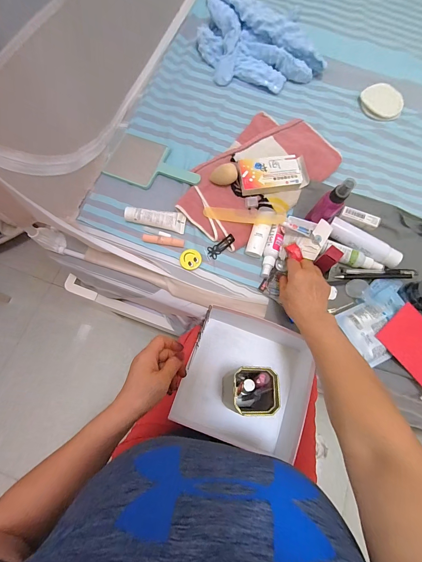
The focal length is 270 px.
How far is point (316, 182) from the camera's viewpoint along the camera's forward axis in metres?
0.571

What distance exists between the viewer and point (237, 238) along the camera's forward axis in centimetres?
54.9

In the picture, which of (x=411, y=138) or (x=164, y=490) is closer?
(x=164, y=490)

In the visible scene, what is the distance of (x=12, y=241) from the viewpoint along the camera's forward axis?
1045 millimetres

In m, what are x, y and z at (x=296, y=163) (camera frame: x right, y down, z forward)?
(0.177, -0.244, 0.564)

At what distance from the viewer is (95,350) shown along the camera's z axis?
39.93 inches

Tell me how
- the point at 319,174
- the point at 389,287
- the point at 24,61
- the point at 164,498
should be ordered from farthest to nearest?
the point at 319,174 → the point at 389,287 → the point at 24,61 → the point at 164,498

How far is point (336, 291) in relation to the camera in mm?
526

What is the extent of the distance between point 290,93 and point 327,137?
16.2 centimetres

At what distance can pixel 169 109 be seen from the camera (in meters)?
0.651

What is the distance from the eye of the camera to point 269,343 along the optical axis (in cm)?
53.8

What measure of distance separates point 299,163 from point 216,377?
466 millimetres

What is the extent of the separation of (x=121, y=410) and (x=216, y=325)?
245mm

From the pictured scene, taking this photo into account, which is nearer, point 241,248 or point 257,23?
point 241,248

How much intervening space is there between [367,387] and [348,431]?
0.056 m

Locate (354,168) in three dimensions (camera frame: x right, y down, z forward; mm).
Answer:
(323, -252, 610)

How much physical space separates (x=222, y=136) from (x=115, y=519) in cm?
67.6

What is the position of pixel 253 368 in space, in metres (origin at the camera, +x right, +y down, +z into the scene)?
(0.062, 0.131, 0.397)

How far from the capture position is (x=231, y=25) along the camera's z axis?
0.639 m

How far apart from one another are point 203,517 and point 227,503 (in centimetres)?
2.6

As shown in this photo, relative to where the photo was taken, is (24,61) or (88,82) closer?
(24,61)

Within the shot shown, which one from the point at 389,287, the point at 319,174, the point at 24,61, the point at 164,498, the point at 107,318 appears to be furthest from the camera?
the point at 107,318

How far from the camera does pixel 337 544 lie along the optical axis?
21.0 centimetres
